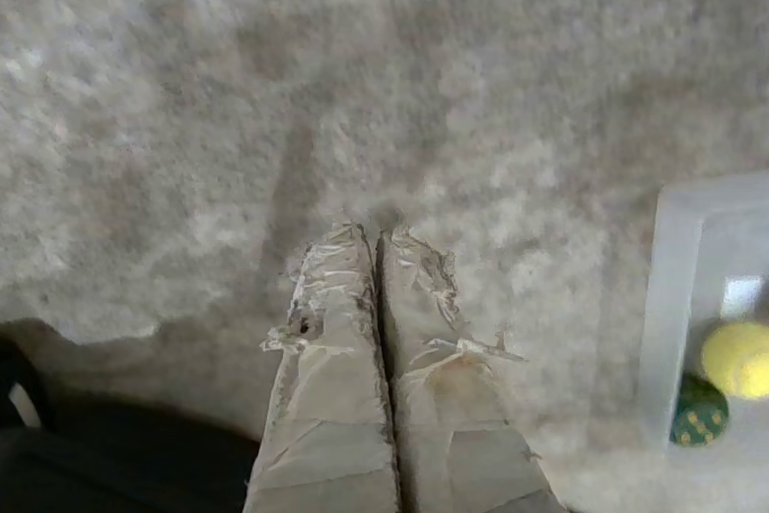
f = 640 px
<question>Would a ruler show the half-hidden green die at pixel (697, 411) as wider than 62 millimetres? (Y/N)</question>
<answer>N</answer>
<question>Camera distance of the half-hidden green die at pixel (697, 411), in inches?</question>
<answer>22.2</answer>
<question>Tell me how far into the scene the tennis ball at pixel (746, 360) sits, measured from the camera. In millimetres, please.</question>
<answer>536</answer>
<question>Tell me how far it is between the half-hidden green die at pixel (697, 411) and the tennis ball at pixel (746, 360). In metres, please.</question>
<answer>0.061</answer>
